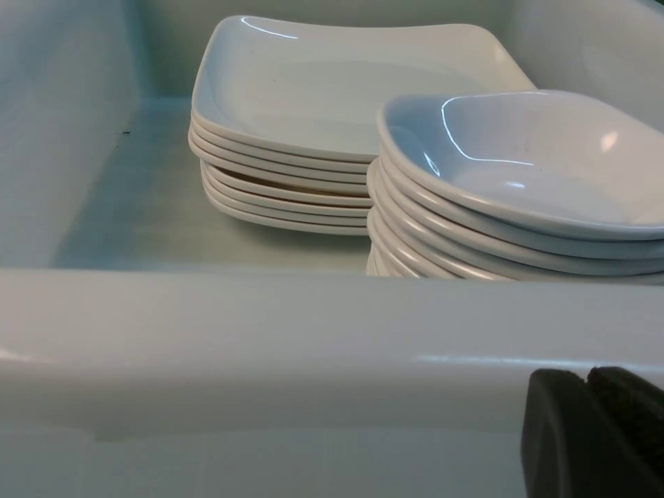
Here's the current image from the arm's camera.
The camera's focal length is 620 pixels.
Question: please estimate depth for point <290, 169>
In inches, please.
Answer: 14.1 inches

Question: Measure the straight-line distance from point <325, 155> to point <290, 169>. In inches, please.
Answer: 0.9 inches

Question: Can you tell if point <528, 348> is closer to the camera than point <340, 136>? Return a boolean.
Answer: true

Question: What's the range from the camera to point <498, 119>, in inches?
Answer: 11.6 inches

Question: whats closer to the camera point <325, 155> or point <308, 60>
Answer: point <325, 155>

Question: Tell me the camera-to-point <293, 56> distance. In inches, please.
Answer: 19.4 inches

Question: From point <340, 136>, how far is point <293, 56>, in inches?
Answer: 5.3 inches

